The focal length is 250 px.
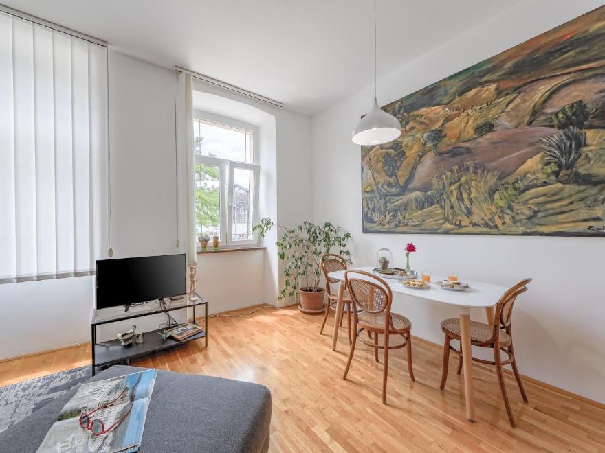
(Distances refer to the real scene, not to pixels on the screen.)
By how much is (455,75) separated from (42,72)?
374 centimetres

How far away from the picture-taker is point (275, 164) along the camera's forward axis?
11.9 feet

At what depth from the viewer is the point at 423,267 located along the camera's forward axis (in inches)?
104

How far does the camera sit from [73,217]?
215 centimetres

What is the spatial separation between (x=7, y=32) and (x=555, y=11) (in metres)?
4.27

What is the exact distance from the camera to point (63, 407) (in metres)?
0.99

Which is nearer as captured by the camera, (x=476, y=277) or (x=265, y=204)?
(x=476, y=277)

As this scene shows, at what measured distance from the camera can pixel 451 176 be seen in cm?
242

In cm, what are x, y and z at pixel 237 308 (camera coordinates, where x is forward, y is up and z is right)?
(354, -120, -96)

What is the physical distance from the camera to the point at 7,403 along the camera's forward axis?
1.59 meters

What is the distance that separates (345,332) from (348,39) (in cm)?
302

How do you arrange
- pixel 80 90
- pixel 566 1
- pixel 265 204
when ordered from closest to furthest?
1. pixel 566 1
2. pixel 80 90
3. pixel 265 204

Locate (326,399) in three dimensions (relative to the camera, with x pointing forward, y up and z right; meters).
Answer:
(1.75, -1.22, 0.16)

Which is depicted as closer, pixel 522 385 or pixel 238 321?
pixel 522 385

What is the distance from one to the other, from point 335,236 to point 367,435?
241 cm

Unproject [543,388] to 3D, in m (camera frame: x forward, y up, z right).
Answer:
(1.94, -1.21, 1.78)

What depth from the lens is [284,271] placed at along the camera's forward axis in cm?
365

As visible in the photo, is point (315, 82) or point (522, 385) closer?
point (522, 385)

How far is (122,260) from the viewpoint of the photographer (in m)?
2.13

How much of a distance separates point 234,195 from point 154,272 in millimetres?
1676

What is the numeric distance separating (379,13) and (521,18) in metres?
1.10

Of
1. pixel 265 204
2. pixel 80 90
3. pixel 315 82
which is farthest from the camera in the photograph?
pixel 265 204

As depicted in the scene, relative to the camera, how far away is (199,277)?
317cm
